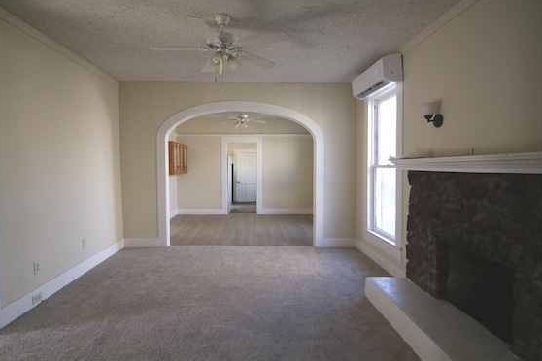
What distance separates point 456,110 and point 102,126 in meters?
4.20

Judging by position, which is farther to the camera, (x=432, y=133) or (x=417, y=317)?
(x=432, y=133)

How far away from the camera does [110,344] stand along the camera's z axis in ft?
6.77

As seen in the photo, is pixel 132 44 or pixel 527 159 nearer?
pixel 527 159

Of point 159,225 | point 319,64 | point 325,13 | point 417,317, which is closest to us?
point 417,317

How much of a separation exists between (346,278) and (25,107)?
3719 millimetres

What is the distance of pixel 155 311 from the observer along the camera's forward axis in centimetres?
253

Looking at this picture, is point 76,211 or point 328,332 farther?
point 76,211

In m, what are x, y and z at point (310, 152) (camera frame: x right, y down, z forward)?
(1.08, -0.77, 8.13)

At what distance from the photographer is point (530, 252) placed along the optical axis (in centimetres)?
161

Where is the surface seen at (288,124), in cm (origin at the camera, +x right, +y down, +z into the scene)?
(48, -152, 798)

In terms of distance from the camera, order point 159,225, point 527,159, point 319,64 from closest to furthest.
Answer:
point 527,159, point 319,64, point 159,225

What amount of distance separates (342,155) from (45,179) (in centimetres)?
393

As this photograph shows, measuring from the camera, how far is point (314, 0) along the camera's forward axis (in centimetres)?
237

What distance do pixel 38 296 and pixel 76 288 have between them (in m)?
0.38

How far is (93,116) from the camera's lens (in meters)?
3.76

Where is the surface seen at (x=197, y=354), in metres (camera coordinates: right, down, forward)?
(-0.52, 1.22, 1.97)

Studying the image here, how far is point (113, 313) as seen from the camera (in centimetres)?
249

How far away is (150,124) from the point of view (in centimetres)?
453

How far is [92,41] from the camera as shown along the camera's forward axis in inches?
119

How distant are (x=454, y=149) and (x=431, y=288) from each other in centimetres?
118

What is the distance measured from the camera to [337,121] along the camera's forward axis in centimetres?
469

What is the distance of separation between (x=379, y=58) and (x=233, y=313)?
3.37 metres
